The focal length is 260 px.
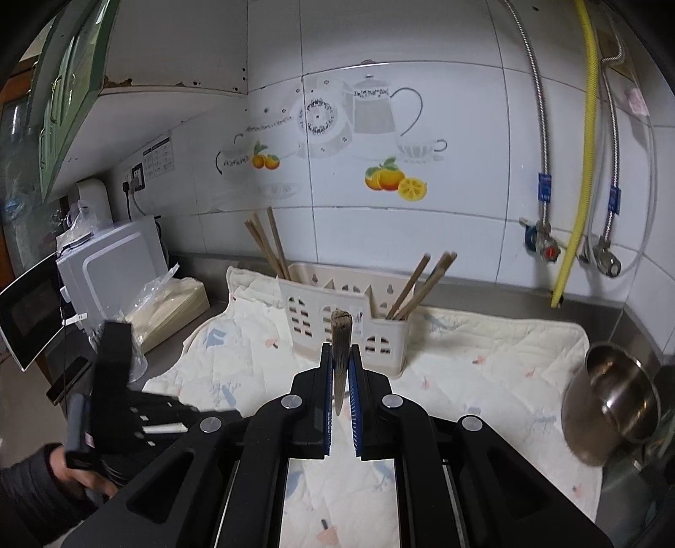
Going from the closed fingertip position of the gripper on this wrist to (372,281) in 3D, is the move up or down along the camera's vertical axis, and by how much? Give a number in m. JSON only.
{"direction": "up", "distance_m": 0.044}

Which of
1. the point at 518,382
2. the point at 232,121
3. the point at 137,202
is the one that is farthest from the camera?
the point at 137,202

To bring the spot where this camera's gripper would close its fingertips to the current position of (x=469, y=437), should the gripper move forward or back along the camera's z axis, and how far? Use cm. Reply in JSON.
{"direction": "back", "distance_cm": 7.6}

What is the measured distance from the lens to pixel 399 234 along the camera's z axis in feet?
1.367

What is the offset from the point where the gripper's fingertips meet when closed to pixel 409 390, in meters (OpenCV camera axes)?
(0.104, 0.114, 0.218)

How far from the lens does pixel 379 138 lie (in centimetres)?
35.4

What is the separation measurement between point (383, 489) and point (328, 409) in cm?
23.9

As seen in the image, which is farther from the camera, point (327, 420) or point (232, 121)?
point (232, 121)

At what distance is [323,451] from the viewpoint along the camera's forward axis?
0.061 meters

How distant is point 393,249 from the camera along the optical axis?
432mm

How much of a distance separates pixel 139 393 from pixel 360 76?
515 millimetres

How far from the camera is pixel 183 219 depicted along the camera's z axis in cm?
60.1

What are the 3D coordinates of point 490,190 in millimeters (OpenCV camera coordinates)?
(233, -146, 324)

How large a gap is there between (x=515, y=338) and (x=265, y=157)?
1.828 ft

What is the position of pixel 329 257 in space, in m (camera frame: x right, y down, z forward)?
(-0.013, -0.056, 0.488)

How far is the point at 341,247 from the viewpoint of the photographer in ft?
1.537

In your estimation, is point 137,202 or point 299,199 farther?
point 137,202

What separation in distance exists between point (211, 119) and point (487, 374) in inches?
28.64

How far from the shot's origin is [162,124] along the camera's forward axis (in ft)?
1.339

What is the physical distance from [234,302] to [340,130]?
41.7 cm

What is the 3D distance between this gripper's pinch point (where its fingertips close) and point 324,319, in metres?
0.238

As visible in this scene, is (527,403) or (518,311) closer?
(527,403)

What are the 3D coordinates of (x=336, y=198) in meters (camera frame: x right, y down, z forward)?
(0.000, -0.152, 0.428)

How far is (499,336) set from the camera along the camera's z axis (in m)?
0.373

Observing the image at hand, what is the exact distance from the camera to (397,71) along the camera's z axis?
0.944 feet

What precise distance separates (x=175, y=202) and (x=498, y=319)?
0.797 m

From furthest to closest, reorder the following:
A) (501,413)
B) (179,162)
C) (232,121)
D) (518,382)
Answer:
(179,162) > (232,121) > (518,382) > (501,413)
